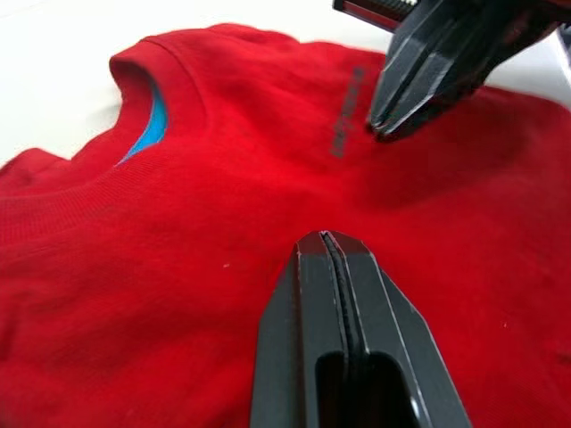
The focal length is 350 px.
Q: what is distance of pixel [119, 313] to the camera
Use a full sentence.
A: The range from the camera to pixel [119, 313] is 9.2cm.
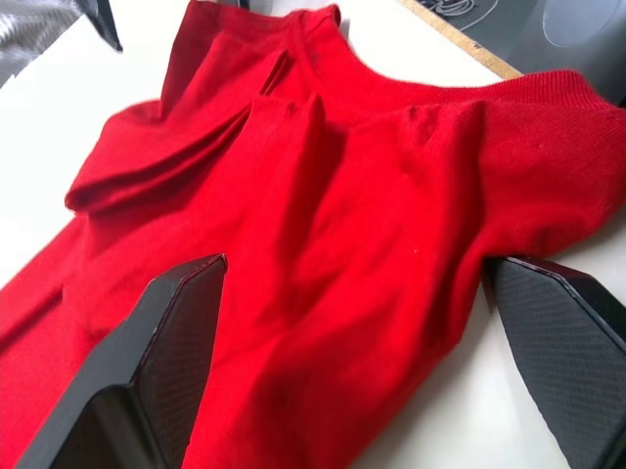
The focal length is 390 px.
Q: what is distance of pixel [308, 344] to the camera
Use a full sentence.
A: The range from the camera to pixel [308, 344] is 9.9cm.
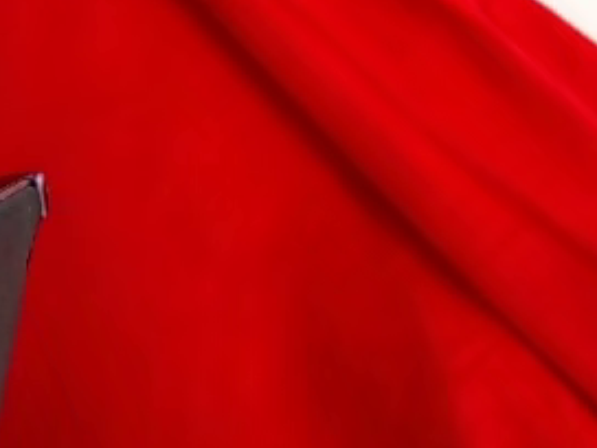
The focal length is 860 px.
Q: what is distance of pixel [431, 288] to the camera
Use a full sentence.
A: The range from the camera to pixel [431, 288] is 15.2cm.
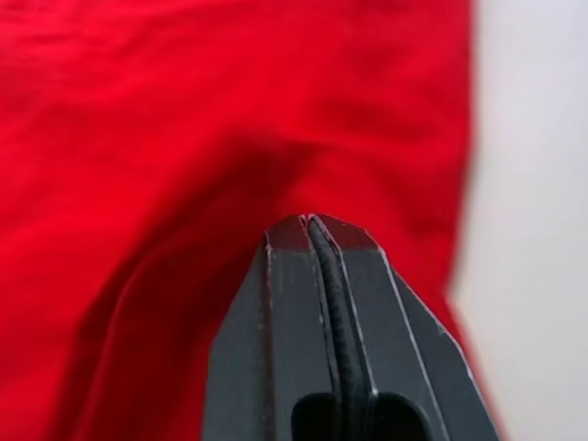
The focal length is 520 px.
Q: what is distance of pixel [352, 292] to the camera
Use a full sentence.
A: The range from the camera to pixel [352, 292] is 6.9cm.
